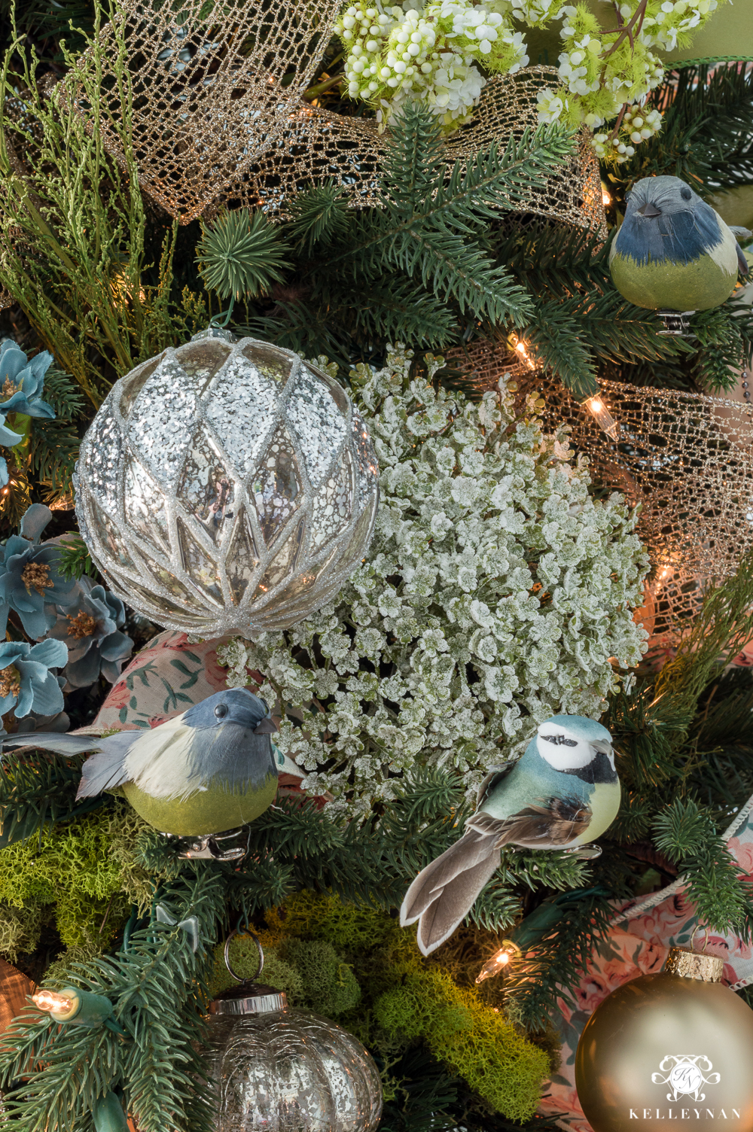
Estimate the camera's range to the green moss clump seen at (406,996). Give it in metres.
0.658 m

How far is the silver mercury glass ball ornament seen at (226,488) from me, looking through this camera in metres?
0.510 m

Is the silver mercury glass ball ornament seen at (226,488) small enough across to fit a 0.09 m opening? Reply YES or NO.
NO

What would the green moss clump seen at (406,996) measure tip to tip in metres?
0.168 m

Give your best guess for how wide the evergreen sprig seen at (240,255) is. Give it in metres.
0.040 m

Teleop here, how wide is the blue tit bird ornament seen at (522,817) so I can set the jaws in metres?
0.054 m

